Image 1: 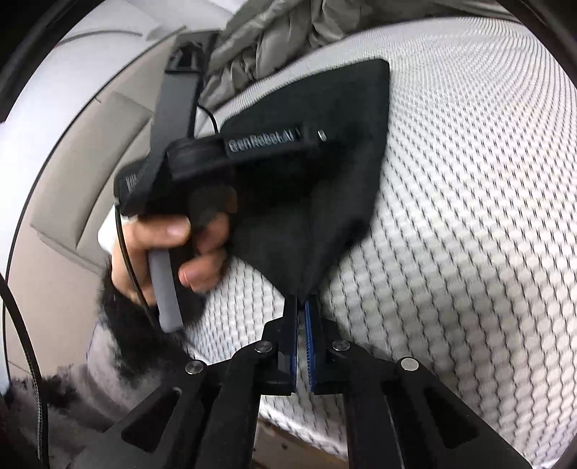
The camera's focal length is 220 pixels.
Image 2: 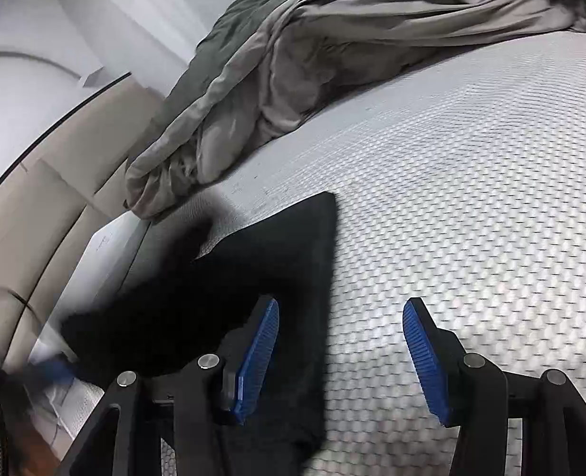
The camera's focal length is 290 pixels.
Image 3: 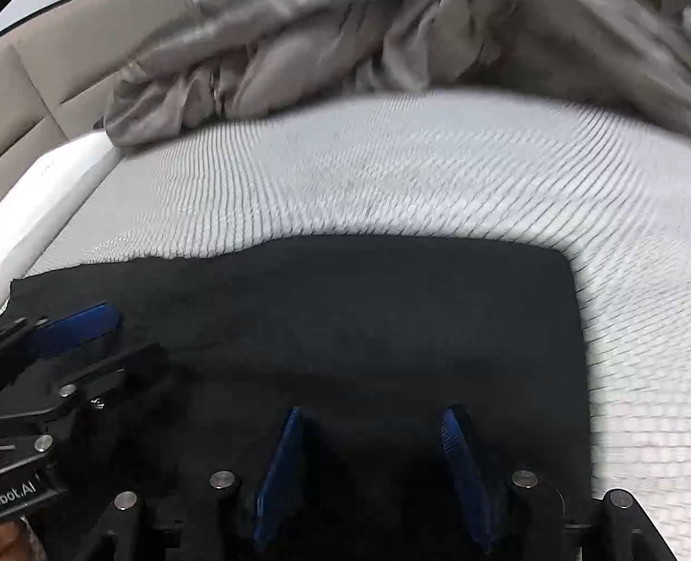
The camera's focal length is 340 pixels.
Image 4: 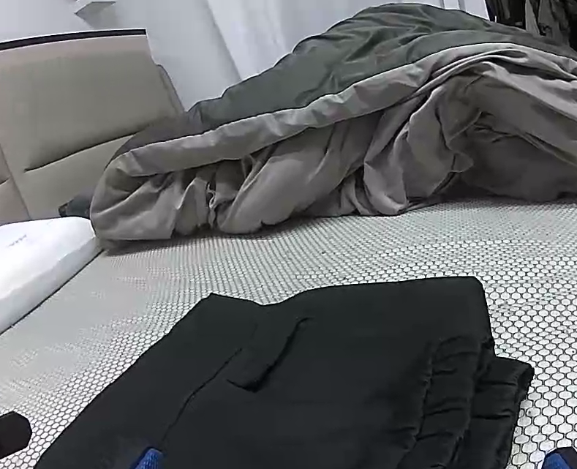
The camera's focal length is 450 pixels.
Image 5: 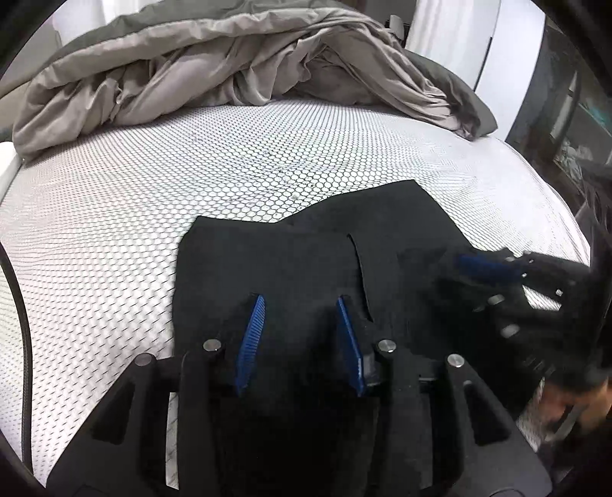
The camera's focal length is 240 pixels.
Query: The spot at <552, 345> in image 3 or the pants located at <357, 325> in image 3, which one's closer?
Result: the spot at <552, 345> in image 3
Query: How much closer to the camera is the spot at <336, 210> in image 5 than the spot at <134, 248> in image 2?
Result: 69 centimeters
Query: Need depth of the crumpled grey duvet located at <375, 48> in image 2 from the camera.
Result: 48 centimeters
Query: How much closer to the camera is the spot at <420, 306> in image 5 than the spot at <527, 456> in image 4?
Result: 8 centimeters
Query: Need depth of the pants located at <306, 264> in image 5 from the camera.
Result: 15 centimeters
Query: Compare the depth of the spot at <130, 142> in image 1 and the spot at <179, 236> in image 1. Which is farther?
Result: the spot at <130, 142> in image 1
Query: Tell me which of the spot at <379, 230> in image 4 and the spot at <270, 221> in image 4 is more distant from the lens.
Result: the spot at <270, 221> in image 4
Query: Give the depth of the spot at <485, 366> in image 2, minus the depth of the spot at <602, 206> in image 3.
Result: -13 centimeters
